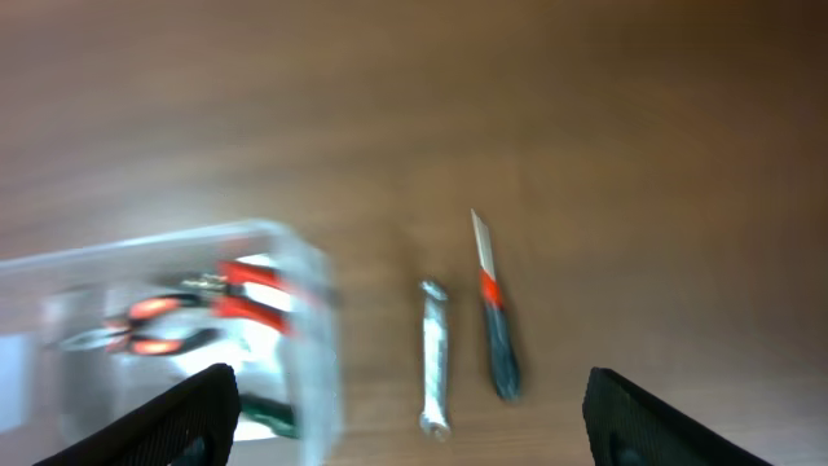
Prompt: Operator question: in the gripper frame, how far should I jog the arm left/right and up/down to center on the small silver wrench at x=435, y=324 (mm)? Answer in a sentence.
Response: Aligning the claw with the small silver wrench at x=435, y=324 in the end effector's frame takes 20 millimetres right and 145 millimetres down.

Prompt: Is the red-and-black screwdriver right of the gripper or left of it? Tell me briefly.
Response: Hmm, right.

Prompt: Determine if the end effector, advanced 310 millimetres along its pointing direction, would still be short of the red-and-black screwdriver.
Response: No.

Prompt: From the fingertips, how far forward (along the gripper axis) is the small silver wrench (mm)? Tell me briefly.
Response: About 215 millimetres, forward only.

